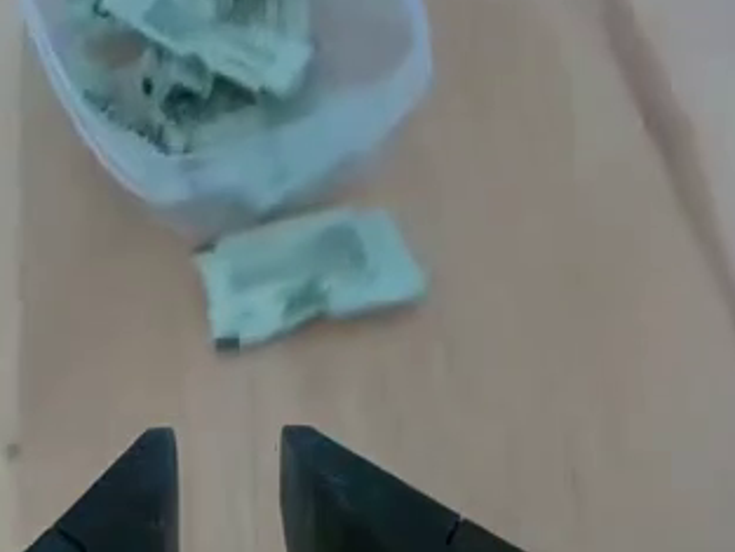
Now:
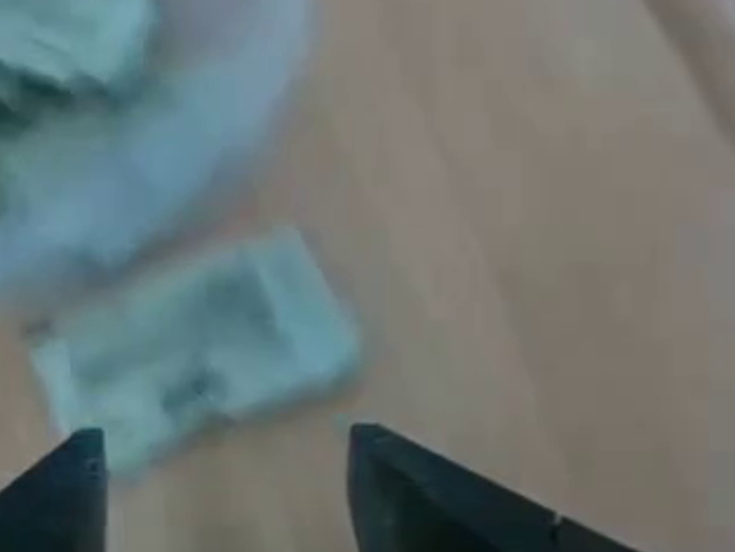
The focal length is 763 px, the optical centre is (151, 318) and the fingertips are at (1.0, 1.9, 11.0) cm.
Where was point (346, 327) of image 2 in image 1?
[416, 271]
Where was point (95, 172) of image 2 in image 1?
[255, 151]
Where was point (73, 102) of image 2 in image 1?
[251, 101]
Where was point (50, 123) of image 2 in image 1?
[228, 110]
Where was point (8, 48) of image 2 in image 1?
[214, 60]
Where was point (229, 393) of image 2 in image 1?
[332, 303]
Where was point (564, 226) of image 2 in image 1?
[570, 229]
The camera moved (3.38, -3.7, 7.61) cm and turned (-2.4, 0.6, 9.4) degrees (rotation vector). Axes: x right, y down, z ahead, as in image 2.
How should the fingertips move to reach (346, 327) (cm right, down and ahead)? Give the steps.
In image 1: (416, 271)
Lens distortion: small
Without the rotation = (416, 271) rotated by (2.4, -0.6, -9.4) degrees = (394, 197)
Disparity in y = 197 - 327 = -130 px
Pixels from centre = 197 - 318 = -121 px
Depth = (focal length × move down - pixels from centre × move ahead) / disparity = (763 × (-3.7) - (-121) × 7.61) / (-130) = (-2823.1 - (-920.81)) / (-130) = -1902.29 / (-130) = 14.6 cm
Right of the camera = (x - centre x) × depth / focal length = (346 - 151) × 14.6 / 763 = 3.7 cm
Down from the camera = (y - centre y) × depth / focal length = (327 - 318) × 14.6 / 763 = 0.2 cm
From the fingertips = (right, down, depth) - fingertips = (3.7, 0.2, 14.6) - (1.0, 1.9, 11.0) = (2.7, -1.7, 3.6) cm
Between the fingers? no
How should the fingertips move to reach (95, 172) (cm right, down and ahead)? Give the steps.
In image 1: (255, 151)
Lens distortion: small
Without the rotation = (255, 151) rotated by (2.4, -0.6, -9.4) degrees = (216, 103)
Disparity in x = 216 - 95 = 121 px
Pixels from centre = 216 - 151 = 65 px
Depth = (focal length × move right - pixels from centre × move ahead) / disparity = (763 × 3.38 - 65 × 7.61) / 121 = (2578.94 - 494.65) / 121 = 2084.29 / 121 = 17.2 cm
Right of the camera = (x - centre x) × depth / focal length = (95 - 151) × 17.2 / 763 = -1.3 cm
Down from the camera = (y - centre y) × depth / focal length = (172 - 318) × 17.2 / 763 = -3.3 cm
From the fingertips = (right, down, depth) - fingertips = (-1.3, -3.3, 17.2) - (1.0, 1.9, 11.0) = (-2.3, -5.2, 6.2) cm
Between the fingers? no
